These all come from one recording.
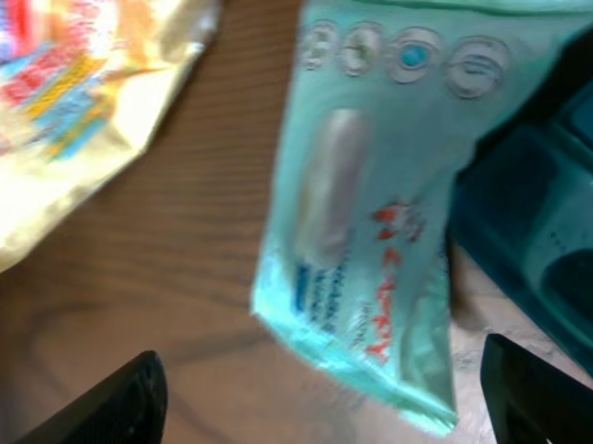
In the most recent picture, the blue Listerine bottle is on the right.
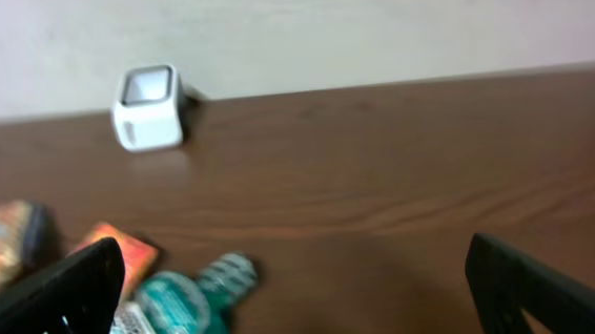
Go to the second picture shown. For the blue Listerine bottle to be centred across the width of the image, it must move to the right.
